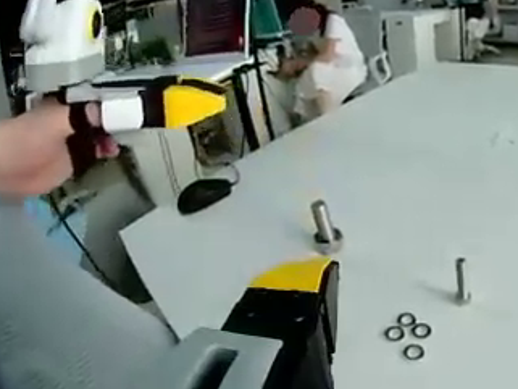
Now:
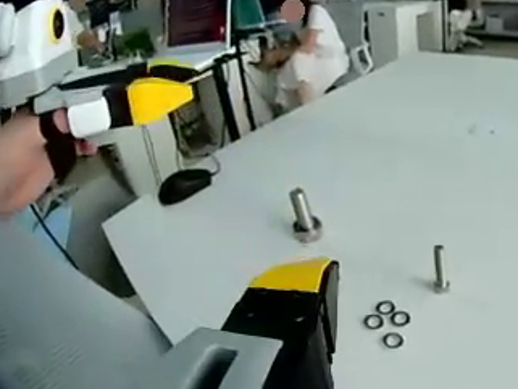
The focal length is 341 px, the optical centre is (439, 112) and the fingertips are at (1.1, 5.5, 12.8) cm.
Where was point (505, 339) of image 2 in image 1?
out of view
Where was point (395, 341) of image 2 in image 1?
[416, 353]
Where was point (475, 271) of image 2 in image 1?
[496, 283]
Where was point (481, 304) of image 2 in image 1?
[501, 315]
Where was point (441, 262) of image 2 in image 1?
[463, 274]
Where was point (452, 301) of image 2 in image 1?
[473, 313]
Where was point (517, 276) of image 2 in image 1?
out of view
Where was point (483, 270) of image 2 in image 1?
[503, 281]
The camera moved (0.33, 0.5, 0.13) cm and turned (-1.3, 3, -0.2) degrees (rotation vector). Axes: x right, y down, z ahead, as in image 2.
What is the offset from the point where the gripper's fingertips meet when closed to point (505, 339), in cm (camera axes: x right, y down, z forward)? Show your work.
Match in image 1: out of view, so can't triangulate
Depth ~ 25.5 cm
Right of the camera ~ 6.0 cm
Down from the camera ~ 20.7 cm
Offset = (right, down, depth) - fingertips = (6.0, 20.7, 25.5) - (1.1, 5.5, 12.8) = (4.9, 15.2, 12.7) cm
Between the fingers? no
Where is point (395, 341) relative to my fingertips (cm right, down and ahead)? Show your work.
Match in image 1: (416, 353)
Lens distortion: too large to triangulate
Depth ~ 25.8 cm
Right of the camera ~ -4.0 cm
Down from the camera ~ 21.0 cm
Offset = (right, down, depth) - fingertips = (-4.0, 21.0, 25.8) - (1.1, 5.5, 12.8) = (-5.1, 15.5, 13.0) cm
Between the fingers? no
